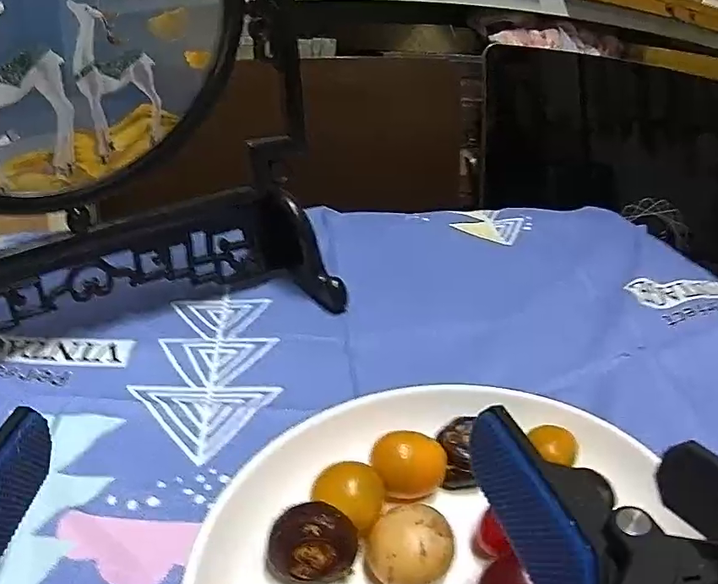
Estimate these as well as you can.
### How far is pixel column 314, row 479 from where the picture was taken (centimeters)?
25.8

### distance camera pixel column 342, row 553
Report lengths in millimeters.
208

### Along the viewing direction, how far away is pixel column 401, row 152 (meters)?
1.125

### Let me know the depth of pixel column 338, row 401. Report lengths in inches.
13.5

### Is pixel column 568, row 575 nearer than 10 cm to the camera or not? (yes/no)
yes

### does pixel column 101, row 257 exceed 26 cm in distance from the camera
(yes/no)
yes

